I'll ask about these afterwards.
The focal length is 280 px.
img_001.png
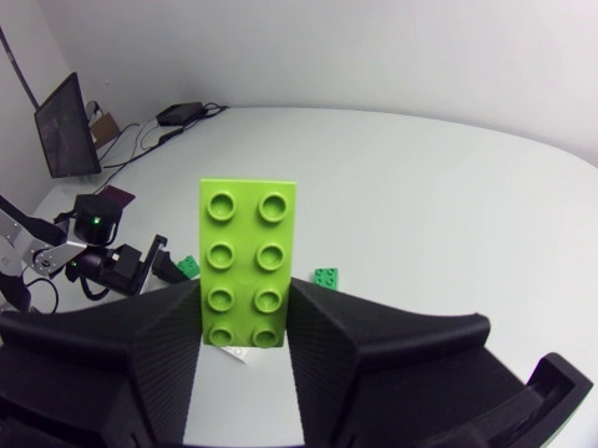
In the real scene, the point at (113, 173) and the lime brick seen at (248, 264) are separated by 1.04 m, point to point.
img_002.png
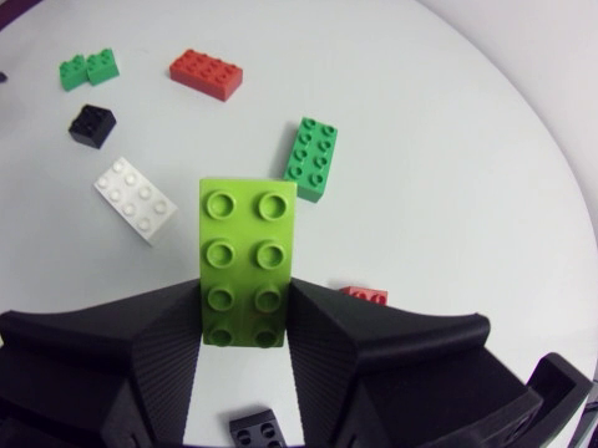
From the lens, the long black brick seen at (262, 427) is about 0.15 m away.
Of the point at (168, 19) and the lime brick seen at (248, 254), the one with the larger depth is the point at (168, 19).
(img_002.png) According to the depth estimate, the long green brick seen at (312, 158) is 0.21 m from the camera.
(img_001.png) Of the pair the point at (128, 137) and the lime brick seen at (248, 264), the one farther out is the point at (128, 137).
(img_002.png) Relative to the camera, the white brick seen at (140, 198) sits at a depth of 0.17 m.
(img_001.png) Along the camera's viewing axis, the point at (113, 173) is 0.87 m out.
